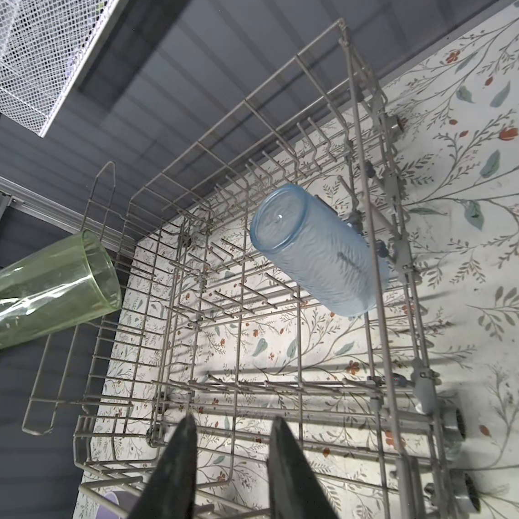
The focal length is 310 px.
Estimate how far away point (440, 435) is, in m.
0.223
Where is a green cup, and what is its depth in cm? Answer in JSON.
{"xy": [58, 288], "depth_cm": 26.9}
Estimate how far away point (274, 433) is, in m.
0.087
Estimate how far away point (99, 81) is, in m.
0.554
